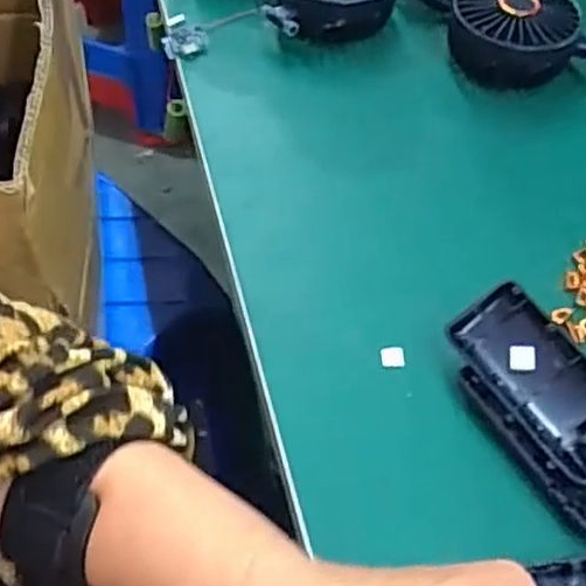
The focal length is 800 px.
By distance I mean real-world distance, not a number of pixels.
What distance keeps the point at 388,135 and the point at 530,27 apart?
12.1 cm

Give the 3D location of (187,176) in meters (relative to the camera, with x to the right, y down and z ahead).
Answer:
(-0.193, -0.213, 1.443)

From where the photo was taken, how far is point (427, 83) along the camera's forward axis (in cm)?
54.2

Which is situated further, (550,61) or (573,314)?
(550,61)

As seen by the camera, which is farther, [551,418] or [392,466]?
[392,466]

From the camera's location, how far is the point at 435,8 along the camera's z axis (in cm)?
58.5

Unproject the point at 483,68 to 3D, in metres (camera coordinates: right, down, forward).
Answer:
(0.128, -0.151, 0.525)

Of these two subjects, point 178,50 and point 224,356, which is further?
point 224,356

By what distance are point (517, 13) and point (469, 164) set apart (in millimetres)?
116

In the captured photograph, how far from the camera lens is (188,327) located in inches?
28.00

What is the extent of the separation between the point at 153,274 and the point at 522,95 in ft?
1.196

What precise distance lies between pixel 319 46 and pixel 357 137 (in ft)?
0.291

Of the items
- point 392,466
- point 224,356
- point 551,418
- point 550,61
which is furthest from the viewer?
point 224,356

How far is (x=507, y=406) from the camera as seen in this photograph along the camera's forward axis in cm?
37.8

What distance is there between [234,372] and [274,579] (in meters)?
0.473

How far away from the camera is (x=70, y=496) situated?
27.3 cm

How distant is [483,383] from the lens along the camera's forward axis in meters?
0.386

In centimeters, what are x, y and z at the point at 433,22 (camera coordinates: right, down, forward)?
(10.5, -20.2, 58.2)

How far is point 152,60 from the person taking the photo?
1.359 meters

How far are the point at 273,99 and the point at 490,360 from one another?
0.795ft

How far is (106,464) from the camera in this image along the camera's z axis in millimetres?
273

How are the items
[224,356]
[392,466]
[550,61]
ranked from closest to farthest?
[392,466] < [550,61] < [224,356]

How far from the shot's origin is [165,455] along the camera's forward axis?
0.946 ft
